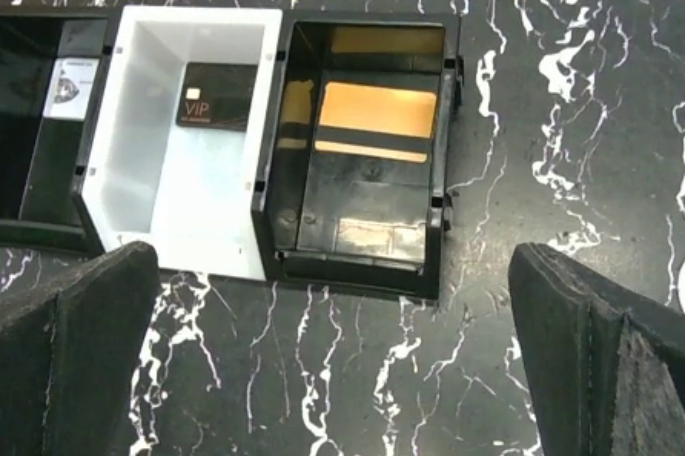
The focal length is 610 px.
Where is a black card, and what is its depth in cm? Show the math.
Position in the image: (214, 95)
Endpoints: (213, 127), (219, 63)
Size in pixels = √((219 − 213)² + (127 − 63)²) = 64 px
Physical size ≈ 5.4 cm
Depth = focal length × physical size / size in pixels = 610 × 5.4 / 64 = 51.5 cm
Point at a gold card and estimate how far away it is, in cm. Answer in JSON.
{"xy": [372, 117], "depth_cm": 45.6}
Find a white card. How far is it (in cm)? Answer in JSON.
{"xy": [65, 89], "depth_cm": 50.9}
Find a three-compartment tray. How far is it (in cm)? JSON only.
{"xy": [264, 171], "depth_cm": 38.3}
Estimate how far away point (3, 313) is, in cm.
9.3
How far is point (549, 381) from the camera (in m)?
0.121
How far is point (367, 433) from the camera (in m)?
0.412
